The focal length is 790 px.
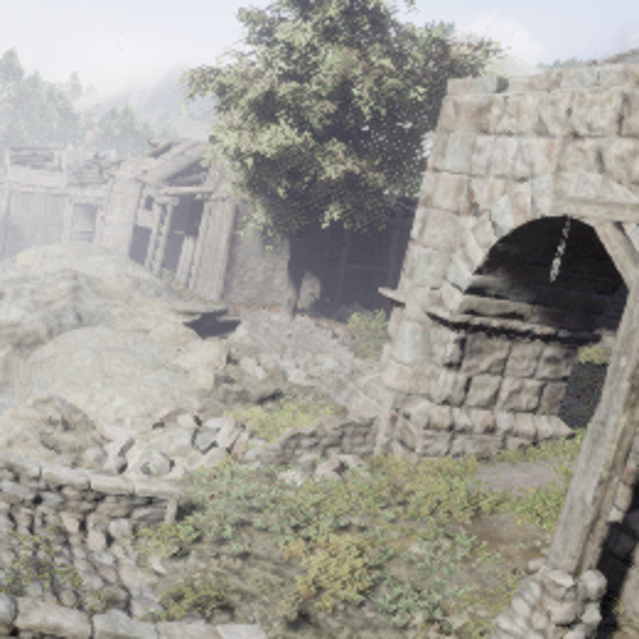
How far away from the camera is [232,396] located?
55.4ft

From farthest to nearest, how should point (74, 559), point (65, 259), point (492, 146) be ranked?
point (65, 259) → point (492, 146) → point (74, 559)

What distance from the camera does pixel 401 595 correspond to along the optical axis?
31.8 feet

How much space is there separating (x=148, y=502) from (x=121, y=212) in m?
42.1

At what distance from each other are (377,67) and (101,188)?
4555 cm

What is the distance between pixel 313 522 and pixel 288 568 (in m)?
1.21

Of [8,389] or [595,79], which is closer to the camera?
[595,79]

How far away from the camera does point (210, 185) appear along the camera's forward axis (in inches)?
1702

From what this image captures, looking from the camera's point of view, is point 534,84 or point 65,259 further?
point 65,259

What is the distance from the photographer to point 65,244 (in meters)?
38.3

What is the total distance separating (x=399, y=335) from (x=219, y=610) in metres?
6.29

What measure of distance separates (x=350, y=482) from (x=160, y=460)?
3572 mm

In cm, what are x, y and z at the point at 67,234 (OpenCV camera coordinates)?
(-2072, -685, 6221)

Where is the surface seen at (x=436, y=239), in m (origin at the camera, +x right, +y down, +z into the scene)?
(1.83, -1.28, 13.64)

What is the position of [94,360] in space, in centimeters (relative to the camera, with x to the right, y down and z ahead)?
(-584, 106, 1955)

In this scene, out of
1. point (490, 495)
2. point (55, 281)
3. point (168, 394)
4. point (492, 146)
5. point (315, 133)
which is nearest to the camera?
point (490, 495)

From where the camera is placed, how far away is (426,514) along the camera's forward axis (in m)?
11.4

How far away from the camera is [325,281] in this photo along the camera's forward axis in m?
39.1

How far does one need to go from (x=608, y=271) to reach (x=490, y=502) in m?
4.55

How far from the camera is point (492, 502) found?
11.8 meters

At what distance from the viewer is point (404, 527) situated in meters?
11.2

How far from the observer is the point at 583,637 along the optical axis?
307 inches

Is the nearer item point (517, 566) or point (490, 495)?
point (517, 566)
